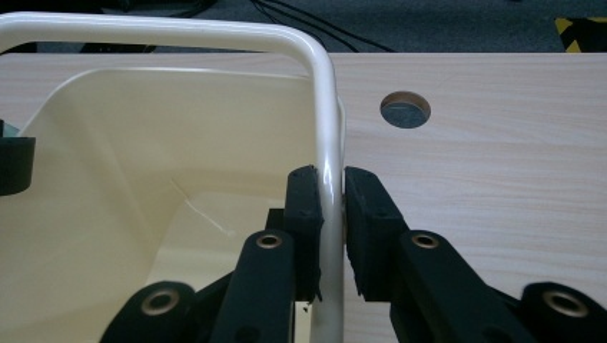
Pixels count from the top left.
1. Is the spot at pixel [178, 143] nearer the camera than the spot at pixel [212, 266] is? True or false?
True
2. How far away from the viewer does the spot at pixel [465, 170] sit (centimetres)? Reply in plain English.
Looking through the camera, the spot at pixel [465, 170] is about 27.4 centimetres away.
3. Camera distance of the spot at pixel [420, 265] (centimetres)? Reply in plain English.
The z-distance from the camera to the spot at pixel [420, 265] is 6.0 centimetres.
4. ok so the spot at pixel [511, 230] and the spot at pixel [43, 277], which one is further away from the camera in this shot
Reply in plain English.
Out of the spot at pixel [511, 230] and the spot at pixel [43, 277], the one further from the camera is the spot at pixel [511, 230].
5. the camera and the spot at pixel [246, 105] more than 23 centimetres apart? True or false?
False
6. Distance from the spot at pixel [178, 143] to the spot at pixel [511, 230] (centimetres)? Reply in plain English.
The actual distance between the spot at pixel [511, 230] and the spot at pixel [178, 143] is close to 26.1 centimetres.
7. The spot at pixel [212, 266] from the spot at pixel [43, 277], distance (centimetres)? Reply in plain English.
From the spot at pixel [212, 266] to the spot at pixel [43, 277] it is 10.7 centimetres.
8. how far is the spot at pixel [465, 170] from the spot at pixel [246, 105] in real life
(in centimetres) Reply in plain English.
Measured in 3D, the distance from the spot at pixel [246, 105] to the spot at pixel [465, 170] is 20.5 centimetres.
